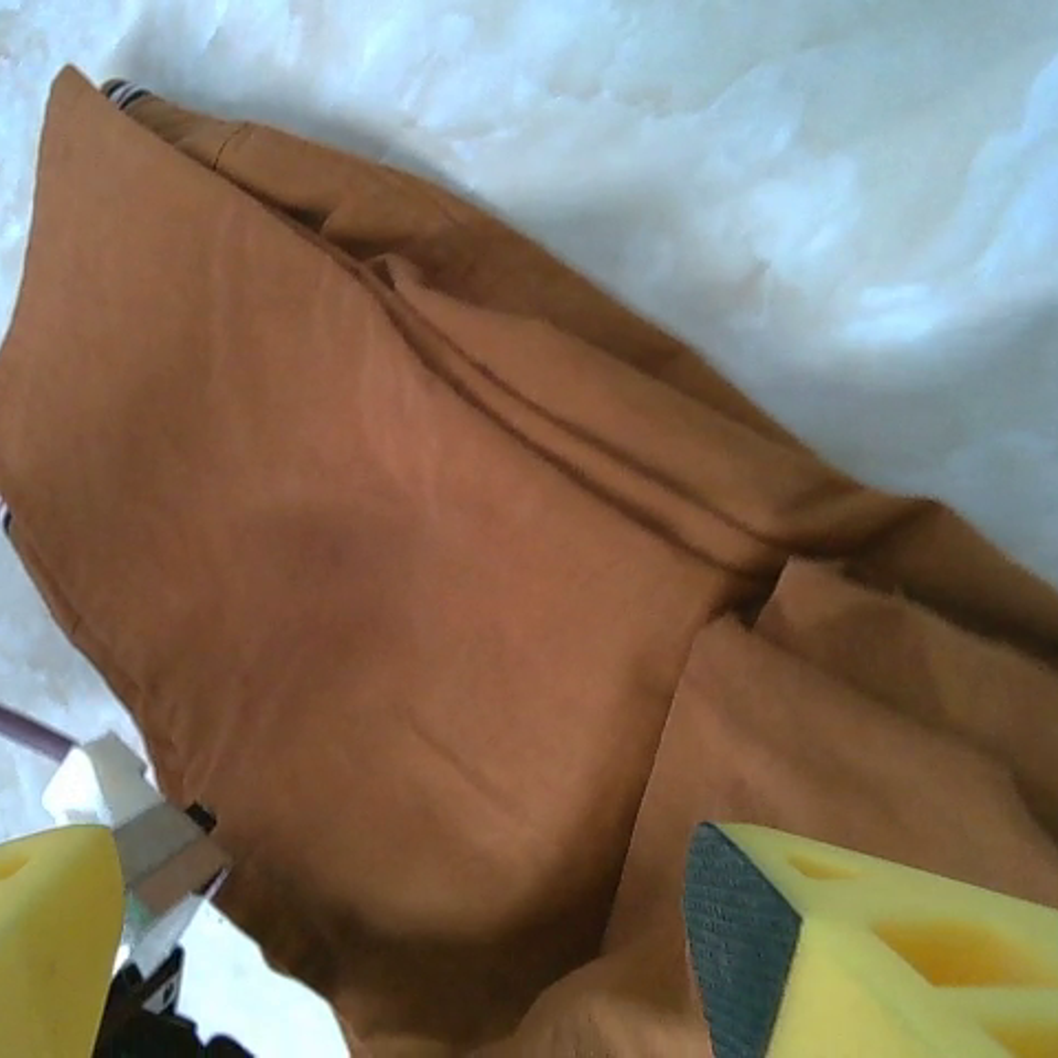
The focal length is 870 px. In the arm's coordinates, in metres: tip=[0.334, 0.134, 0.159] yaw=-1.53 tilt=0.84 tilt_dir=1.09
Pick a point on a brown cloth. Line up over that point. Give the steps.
Brown cloth: at (455, 589)
Where the gripper would land: (800, 682)
Offset right in the image ≈ -0.103 m
Offset up in the image ≈ 0.010 m
Image right, in the arm's axes = (cos(yaw), sin(yaw)) = (cos(-1.53), sin(-1.53)) = (0.041, -0.999)
Image up, in the arm's axes = (-sin(yaw), cos(yaw)) = (0.999, 0.041)
Move = offset right × image right + offset up × image up = -0.103 × (0.041, -0.999) + 0.010 × (0.999, 0.041) = (0.006, 0.103) m
Target = tip + move = (0.334, 0.134) + (0.006, 0.103) = (0.340, 0.237) m
Distance to move = √(0.006² + 0.103²) = 0.103 m
Lined up before the move (within 0.02 m)? 0.103 ≥ 0.02, so no
